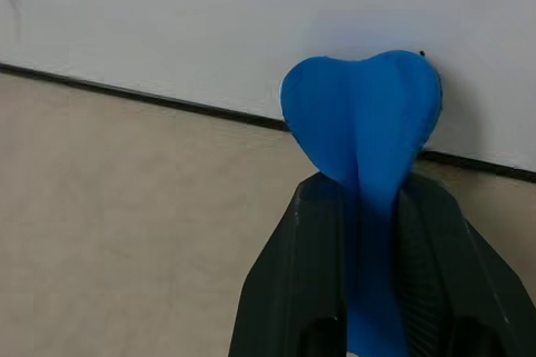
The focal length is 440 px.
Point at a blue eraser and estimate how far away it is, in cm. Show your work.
Location: (361, 127)
Opposite edges: (361, 60), (361, 356)
Apparent span = 356 - 60 = 296 px
Actual span ~ 6.4 cm
Depth = focal length * actual span / apparent span = 440 * 6.4 / 296 = 9.5 cm
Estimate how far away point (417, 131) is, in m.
0.087
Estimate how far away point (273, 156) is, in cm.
12.3
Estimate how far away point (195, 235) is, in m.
0.123
